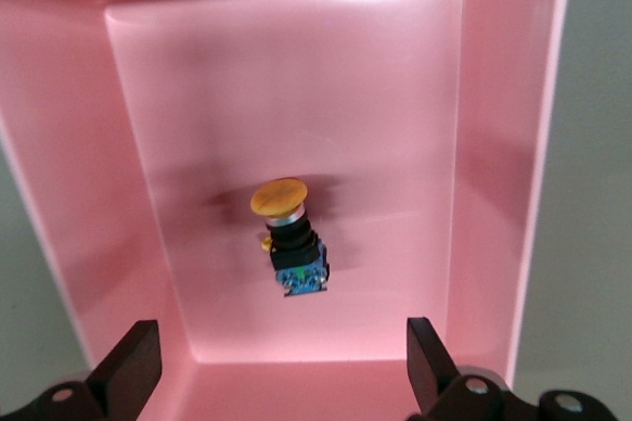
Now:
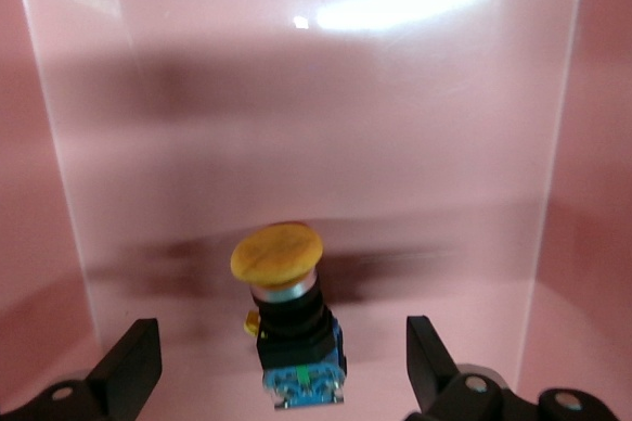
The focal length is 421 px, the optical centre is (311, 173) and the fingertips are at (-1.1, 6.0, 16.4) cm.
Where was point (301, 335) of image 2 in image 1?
[297, 247]
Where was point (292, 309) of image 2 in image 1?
[290, 230]
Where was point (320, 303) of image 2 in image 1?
[308, 226]
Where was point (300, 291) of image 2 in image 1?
[295, 218]
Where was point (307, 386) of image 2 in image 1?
[303, 281]
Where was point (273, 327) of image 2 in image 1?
[279, 242]
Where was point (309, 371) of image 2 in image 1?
[304, 270]
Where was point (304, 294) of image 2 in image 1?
[297, 220]
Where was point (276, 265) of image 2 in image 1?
[278, 203]
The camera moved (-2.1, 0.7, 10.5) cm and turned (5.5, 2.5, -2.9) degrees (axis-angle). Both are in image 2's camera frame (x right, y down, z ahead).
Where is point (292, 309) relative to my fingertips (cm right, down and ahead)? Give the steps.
In image 1: (290, 230)
Lens distortion: small
Corrected for the turn = (290, 230) rotated by (-5.5, -2.5, 2.9) degrees = (267, 270)
Shift in y = 270 - 309 = -39 px
Pixels from centre = 270 - 173 = 97 px
Depth = (focal length * move down - pixels from centre * move ahead) / shift = (421 * 0.7 - 97 * 10.5) / (-39) = (294.7 - 1018.5) / (-39) = -723.8 / (-39) = 18.6 cm
Right of the camera = (x - centre x) * depth / focal length = (292 - 311) * 18.6 / 421 = -0.8 cm
Down from the camera = (y - centre y) * depth / focal length = (309 - 173) * 18.6 / 421 = 6.0 cm
Offset = (right, down, depth) - fingertips = (-0.8, 6.0, 18.6) - (-1.1, 6.0, 16.4) = (0.3, 0.0, 2.2) cm
Between the fingers? no
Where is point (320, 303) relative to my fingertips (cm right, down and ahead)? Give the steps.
In image 1: (308, 226)
Lens distortion: small
Corrected for the turn = (308, 226) rotated by (-5.5, -2.5, 2.9) degrees = (286, 267)
Shift in y = 267 - 303 = -36 px
Pixels from centre = 267 - 173 = 94 px
Depth = (focal length * move down - pixels from centre * move ahead) / shift = (421 * 0.7 - 94 * 10.5) / (-36) = (294.7 - 987) / (-36) = -692.3 / (-36) = 19.2 cm
Right of the camera = (x - centre x) * depth / focal length = (320 - 311) * 19.2 / 421 = 0.4 cm
Down from the camera = (y - centre y) * depth / focal length = (303 - 173) * 19.2 / 421 = 5.9 cm
Offset = (right, down, depth) - fingertips = (0.4, 5.9, 19.2) - (-1.1, 6.0, 16.4) = (1.5, -0.1, 2.8) cm
Between the fingers? no
